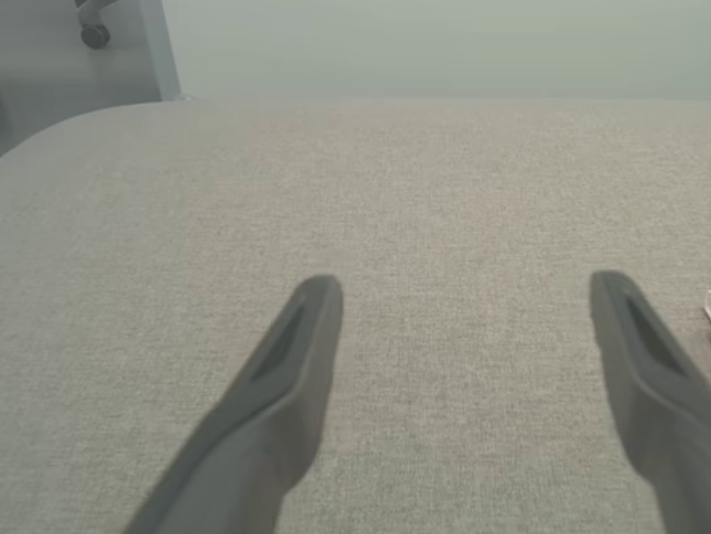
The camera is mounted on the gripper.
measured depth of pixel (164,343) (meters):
0.292
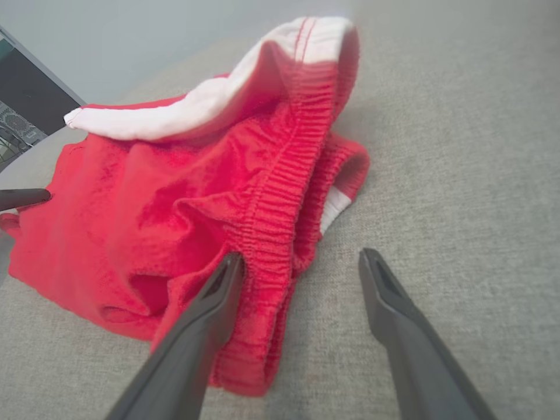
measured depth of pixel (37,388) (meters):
0.156
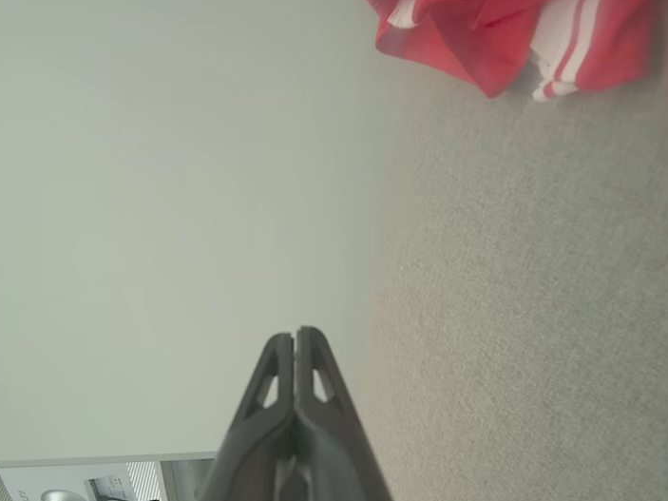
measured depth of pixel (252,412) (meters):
0.082
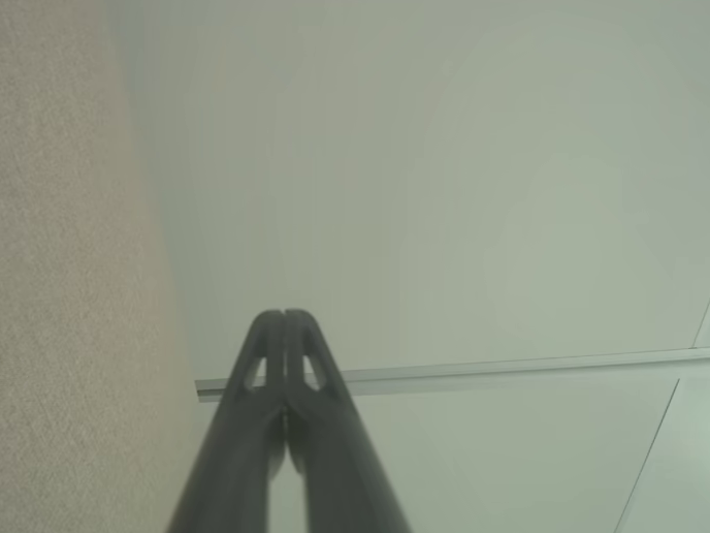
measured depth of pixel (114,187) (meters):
0.356
